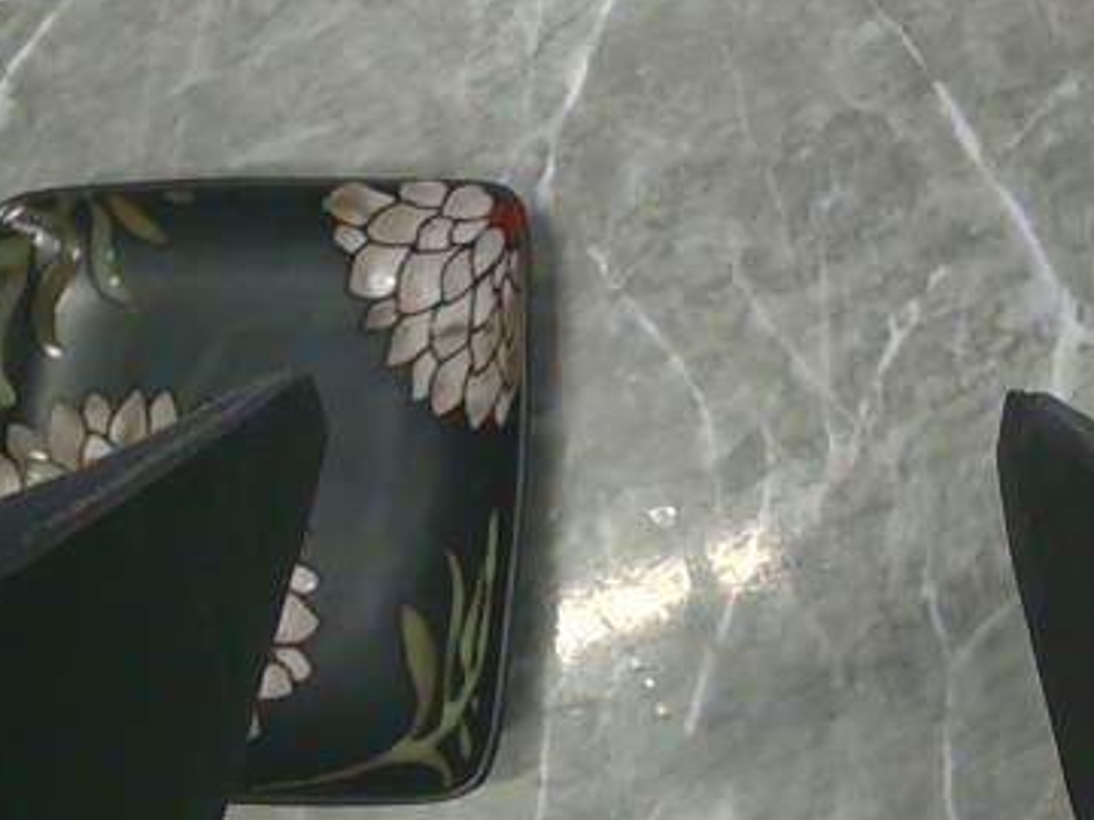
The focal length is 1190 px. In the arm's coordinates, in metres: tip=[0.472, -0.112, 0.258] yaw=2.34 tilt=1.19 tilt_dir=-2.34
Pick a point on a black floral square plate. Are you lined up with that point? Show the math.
Black floral square plate: at (132, 302)
Where the gripper would land if it went straight down: (758, 557)
Offset right in the picture ≈ -0.212 m
Offset up in the picture ≈ 0.083 m
Picture right, in the arm's axes = (cos(yaw), sin(yaw)) = (cos(2.34), sin(2.34)) = (-0.696, 0.718)
Picture up, in the arm's axes = (-sin(yaw), cos(yaw)) = (-0.718, -0.696)
Move = offset right × picture right + offset up × picture up = -0.212 × (-0.696, 0.718) + 0.083 × (-0.718, -0.696) = (0.088, -0.210) m
Target = tip + move = (0.472, -0.112) + (0.088, -0.210) = (0.560, -0.322) m
Length of the move = √(0.088² + (-0.210)²) = 0.228 m
Lined up (within 0.02 m)? 0.228 ≥ 0.02, so no
